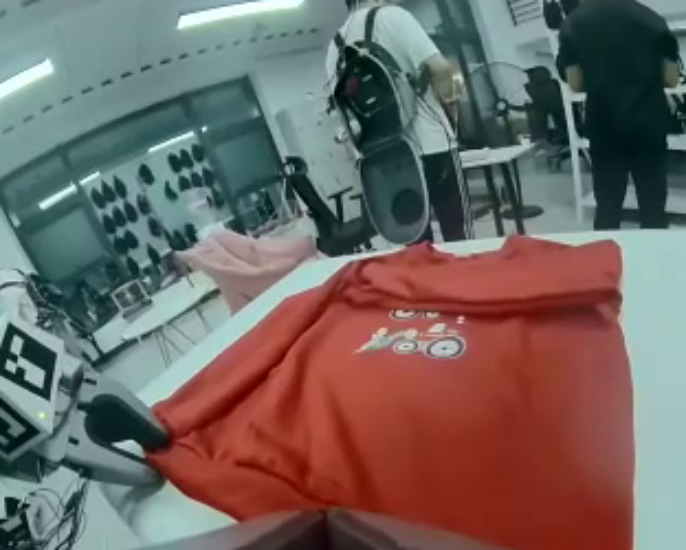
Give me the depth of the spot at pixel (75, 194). 341.8 cm
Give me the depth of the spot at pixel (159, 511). 22.5 cm
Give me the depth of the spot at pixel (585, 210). 273.1 cm
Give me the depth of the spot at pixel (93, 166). 351.7 cm
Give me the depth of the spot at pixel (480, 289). 36.7 cm
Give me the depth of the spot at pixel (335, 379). 32.2 cm
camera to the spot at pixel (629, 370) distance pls 20.1 cm
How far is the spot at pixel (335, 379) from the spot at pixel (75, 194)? 462.3 cm
